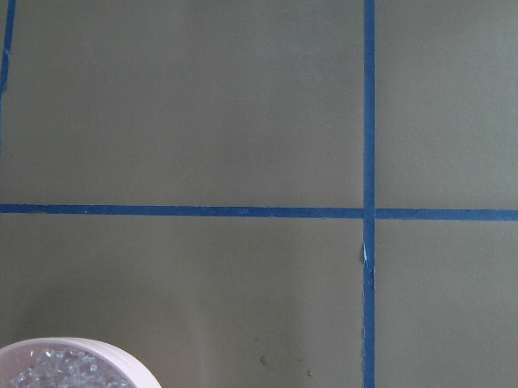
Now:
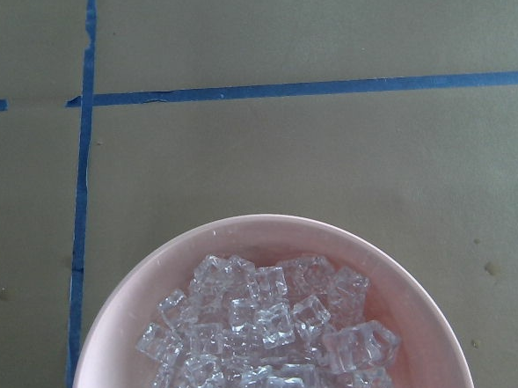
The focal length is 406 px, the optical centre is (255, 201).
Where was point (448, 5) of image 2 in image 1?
[255, 150]
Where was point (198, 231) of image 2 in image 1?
[12, 347]
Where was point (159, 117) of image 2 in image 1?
[40, 225]
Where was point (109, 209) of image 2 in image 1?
[1, 294]
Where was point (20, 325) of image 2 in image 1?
out of view
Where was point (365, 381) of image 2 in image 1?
out of view
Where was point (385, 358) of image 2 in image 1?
out of view
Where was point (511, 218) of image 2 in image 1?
[284, 323]
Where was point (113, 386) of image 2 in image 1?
out of view
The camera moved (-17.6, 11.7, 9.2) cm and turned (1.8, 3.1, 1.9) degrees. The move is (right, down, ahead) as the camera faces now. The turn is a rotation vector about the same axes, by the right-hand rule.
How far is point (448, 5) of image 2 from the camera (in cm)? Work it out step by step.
Same point in image 1: (255, 150)
Lens distortion: small
With the camera's turn undone = (255, 150) rotated by (-1.8, -3.1, -1.9) degrees = (232, 163)
Disparity in x = 232 - 448 = -216 px
Pixels from centre = 232 - 255 = -23 px
Depth = (focal length · move right - pixels from centre · move ahead) / disparity = (406 · (-17.6) - (-23) · 9.2) / (-216) = (-7145.6 - (-211.6)) / (-216) = -6934 / (-216) = 32.1 cm
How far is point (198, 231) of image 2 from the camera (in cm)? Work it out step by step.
Same point in image 1: (12, 347)
Lens distortion: small
With the camera's turn undone = (12, 347) rotated by (-1.8, -3.1, -1.9) degrees = (-17, 376)
Disparity in x = -17 - 198 = -215 px
Pixels from centre = -17 - 255 = -272 px
Depth = (focal length · move right - pixels from centre · move ahead) / disparity = (406 · (-17.6) - (-272) · 9.2) / (-215) = (-7145.6 - (-2502.4)) / (-215) = -4643.2 / (-215) = 21.6 cm
